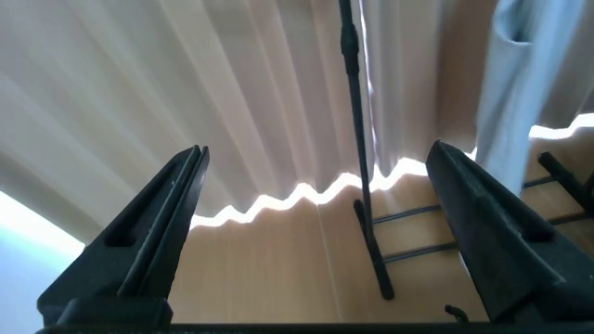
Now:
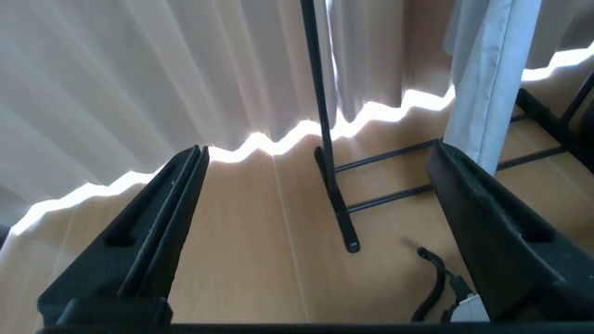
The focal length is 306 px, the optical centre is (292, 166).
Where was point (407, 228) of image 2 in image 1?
[437, 281]
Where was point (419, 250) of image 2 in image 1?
[446, 307]
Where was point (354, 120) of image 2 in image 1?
[389, 174]
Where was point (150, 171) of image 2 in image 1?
[211, 215]
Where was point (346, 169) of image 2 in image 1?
[383, 221]
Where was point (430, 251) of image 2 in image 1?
[455, 307]
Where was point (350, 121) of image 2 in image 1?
[386, 175]
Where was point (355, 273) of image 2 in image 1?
[389, 318]
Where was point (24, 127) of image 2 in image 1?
[122, 181]
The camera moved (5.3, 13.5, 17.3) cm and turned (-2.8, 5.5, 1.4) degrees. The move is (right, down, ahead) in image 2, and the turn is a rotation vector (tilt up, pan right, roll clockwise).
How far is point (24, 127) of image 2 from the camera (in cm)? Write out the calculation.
Match in image 1: (122, 181)
Lens distortion: small
Without the rotation = (122, 181) rotated by (2.8, -5.5, -1.4) degrees = (82, 171)
Disparity in x = 82 - 24 = 58 px
Pixels from centre = 82 - 292 = -210 px
Depth = (focal length * move right - pixels from centre * move ahead) / disparity = (306 * 5.3 - (-210) * 17.3) / 58 = (1621.8 - (-3633)) / 58 = 5254.8 / 58 = 90.6 cm
